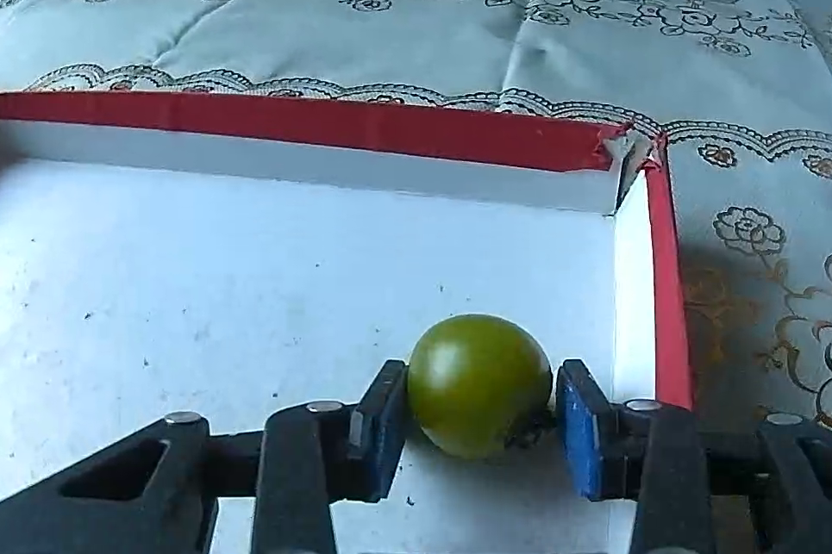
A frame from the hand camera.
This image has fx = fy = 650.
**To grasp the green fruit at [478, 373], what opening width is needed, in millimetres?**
29

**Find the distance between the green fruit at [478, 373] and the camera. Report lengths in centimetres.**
12.3

